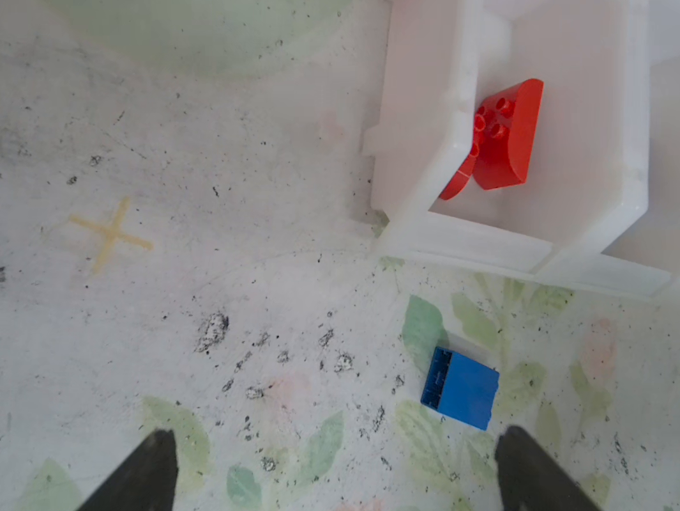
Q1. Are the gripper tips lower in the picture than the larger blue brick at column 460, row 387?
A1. yes

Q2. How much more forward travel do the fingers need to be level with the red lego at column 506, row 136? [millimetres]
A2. approx. 174 mm

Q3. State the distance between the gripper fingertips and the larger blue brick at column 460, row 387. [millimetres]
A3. approx. 157 mm

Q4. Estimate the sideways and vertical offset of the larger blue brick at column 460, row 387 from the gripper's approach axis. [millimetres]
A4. 64 mm right / 96 mm down

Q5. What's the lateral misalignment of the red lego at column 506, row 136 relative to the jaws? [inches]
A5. 3.7 in right

